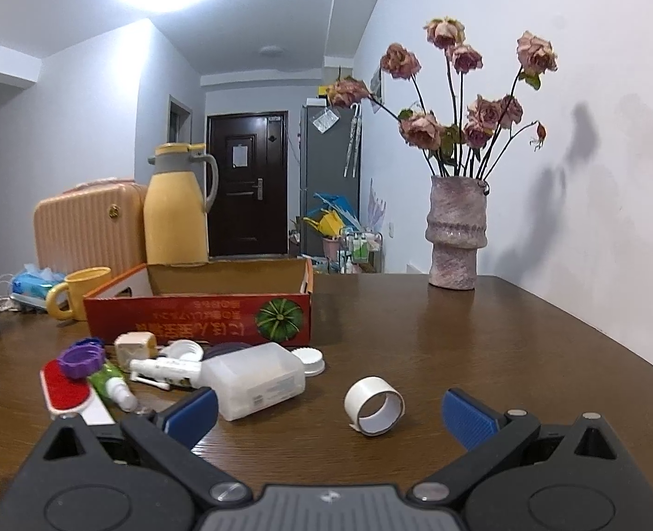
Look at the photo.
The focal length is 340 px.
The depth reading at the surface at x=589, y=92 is 18.1 inches.
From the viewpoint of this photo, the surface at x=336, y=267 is 105.8 inches away.
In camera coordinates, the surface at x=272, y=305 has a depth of 16.3 inches.
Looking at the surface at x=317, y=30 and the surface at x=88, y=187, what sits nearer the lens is the surface at x=88, y=187.
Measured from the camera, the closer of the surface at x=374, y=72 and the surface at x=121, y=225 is the surface at x=121, y=225.
